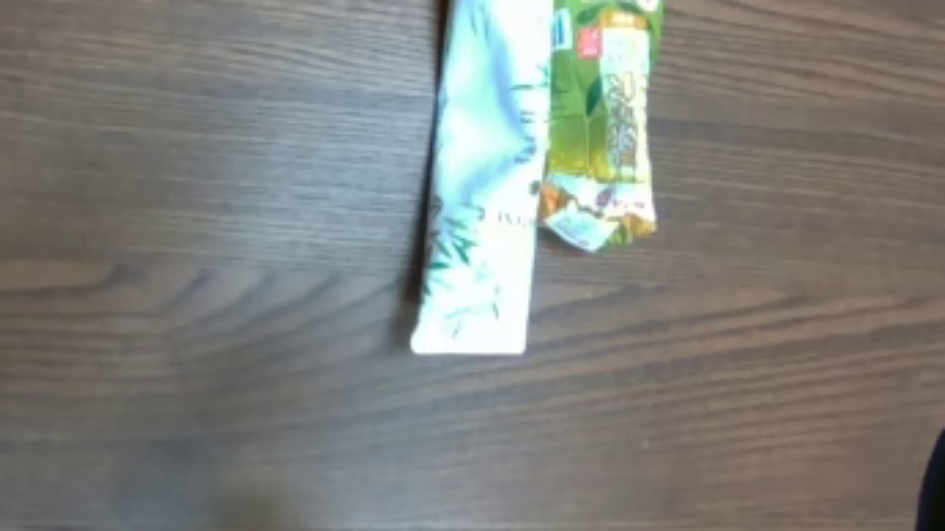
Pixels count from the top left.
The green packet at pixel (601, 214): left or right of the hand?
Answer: right
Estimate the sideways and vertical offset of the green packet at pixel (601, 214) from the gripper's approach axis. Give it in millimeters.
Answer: right by 77, down by 135
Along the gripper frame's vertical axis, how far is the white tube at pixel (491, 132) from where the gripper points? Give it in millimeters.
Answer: down by 101
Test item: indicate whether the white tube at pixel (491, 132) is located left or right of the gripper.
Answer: right
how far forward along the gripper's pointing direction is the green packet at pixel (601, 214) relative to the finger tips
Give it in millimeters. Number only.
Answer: 295
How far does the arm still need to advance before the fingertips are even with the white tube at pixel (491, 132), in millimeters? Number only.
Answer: 313
